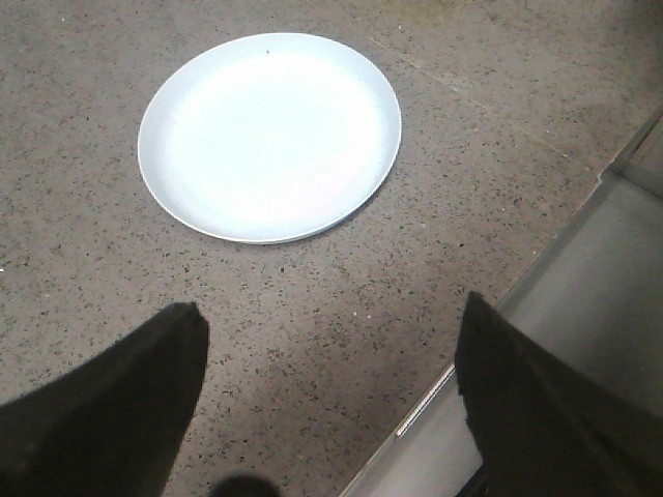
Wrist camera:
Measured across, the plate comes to 18 cm.
